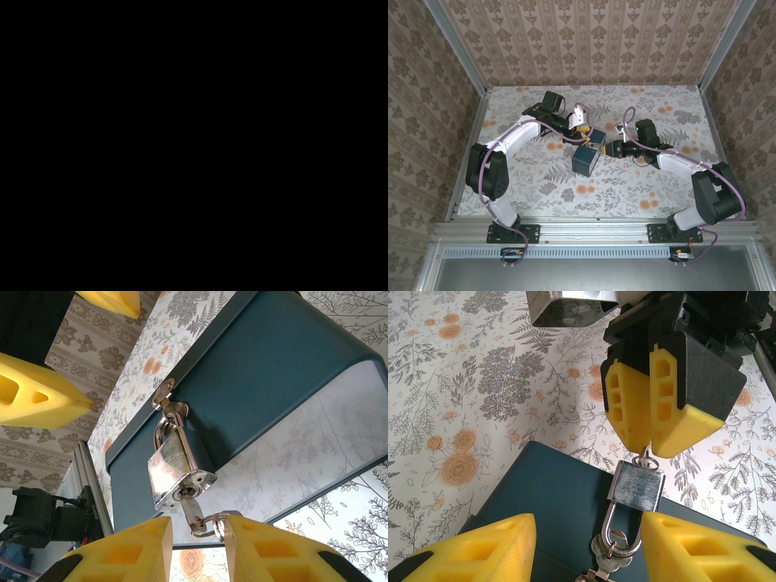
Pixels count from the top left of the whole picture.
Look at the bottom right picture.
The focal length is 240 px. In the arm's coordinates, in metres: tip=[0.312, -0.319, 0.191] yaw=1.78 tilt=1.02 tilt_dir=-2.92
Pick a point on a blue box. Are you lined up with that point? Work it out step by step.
Blue box: at (552, 497)
Going straight down, the gripper lands at: (591, 541)
Error right in the image ≈ -0.024 m
Error up in the image ≈ 0.026 m
Image right, in the arm's axes = (cos(yaw), sin(yaw)) = (cos(1.78), sin(1.78)) = (-0.208, 0.978)
Image up, in the arm's axes = (-sin(yaw), cos(yaw)) = (-0.978, -0.208)
Move = error right × image right + error up × image up = -0.024 × (-0.208, 0.978) + 0.026 × (-0.978, -0.208) = (-0.020, -0.029) m
Target = tip + move = (0.312, -0.319) + (-0.020, -0.029) = (0.292, -0.348) m
Distance to move = √((-0.020)² + (-0.029)²) = 0.035 m
Lined up (within 0.02 m)? 0.035 ≥ 0.02, so no
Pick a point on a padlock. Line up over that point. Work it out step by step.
Padlock: at (636, 485)
Going straight down, the gripper lands at: (591, 541)
Error right in the image ≈ 0.027 m
Error up in the image ≈ 0.028 m
Image right, in the arm's axes = (cos(yaw), sin(yaw)) = (cos(1.78), sin(1.78)) = (-0.208, 0.978)
Image up, in the arm's axes = (-sin(yaw), cos(yaw)) = (-0.978, -0.208)
Move = error right × image right + error up × image up = 0.027 × (-0.208, 0.978) + 0.028 × (-0.978, -0.208) = (-0.033, 0.021) m
Target = tip + move = (0.312, -0.319) + (-0.033, 0.021) = (0.279, -0.298) m
Distance to move = √((-0.033)² + 0.021²) = 0.039 m
Already lined up (within 0.02 m)? 0.039 ≥ 0.02, so no
